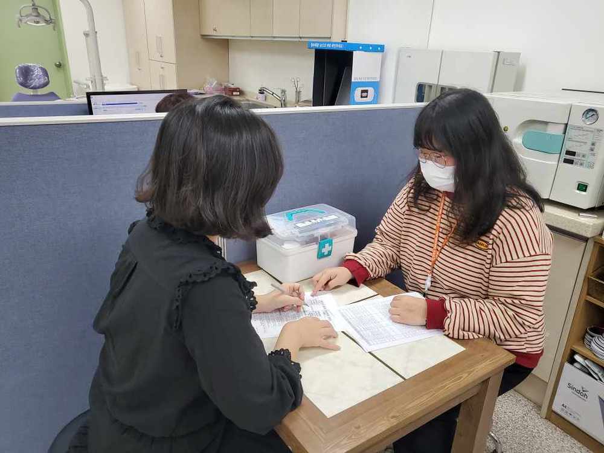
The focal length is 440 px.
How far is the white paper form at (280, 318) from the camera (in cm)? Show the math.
Edges: (251, 320), (339, 311)
Real span ≈ 22.4 cm
Span in the image = √((339 − 251)² + (320 − 311)²) = 88 px
Depth = focal length × real span / span in the image = 440 × 22.4 / 88 = 112.0 cm
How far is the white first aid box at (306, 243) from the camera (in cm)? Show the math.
Edges: (255, 243), (354, 243)
Real span ≈ 29.5 cm
Span in the image = 354 − 255 = 99 px
Depth = focal length × real span / span in the image = 440 × 29.5 / 99 = 131.1 cm
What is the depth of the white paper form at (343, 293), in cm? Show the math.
Edges: (301, 285), (377, 294)
Real span ≈ 21.8 cm
Span in the image = √((377 − 301)² + (294 − 285)²) = 77 px
Depth = focal length × real span / span in the image = 440 × 21.8 / 77 = 124.6 cm
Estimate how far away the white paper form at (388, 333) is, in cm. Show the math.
Edges: (339, 309), (437, 333)
Real span ≈ 24.7 cm
Span in the image = √((437 − 339)² + (333 − 309)²) = 101 px
Depth = focal length × real span / span in the image = 440 × 24.7 / 101 = 107.6 cm
